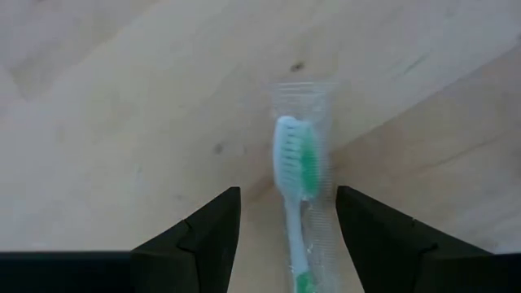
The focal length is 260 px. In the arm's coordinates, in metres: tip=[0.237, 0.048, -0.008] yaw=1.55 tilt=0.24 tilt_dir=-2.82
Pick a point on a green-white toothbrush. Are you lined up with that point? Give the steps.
Green-white toothbrush: at (295, 146)
Spot straight below the gripper: (287, 190)
Offset right in the image: about 0.004 m
Offset up in the image: about 0.020 m
Image right, in the arm's axes = (cos(yaw), sin(yaw)) = (cos(1.55), sin(1.55)) = (0.021, 1.000)
Image up, in the arm's axes = (-sin(yaw), cos(yaw)) = (-1.000, 0.021)
Move = offset right * image right + offset up * image up = 0.004 * (0.021, 1.000) + 0.020 * (-1.000, 0.021) = (-0.020, 0.004) m
Goal = tip + move = (0.237, 0.048) + (-0.020, 0.004) = (0.217, 0.052) m
Distance to move = sqrt((-0.020)^2 + 0.004^2) = 0.02040 m
Lined up (within 0.02 m)? 0.02040 >= 0.02, so no
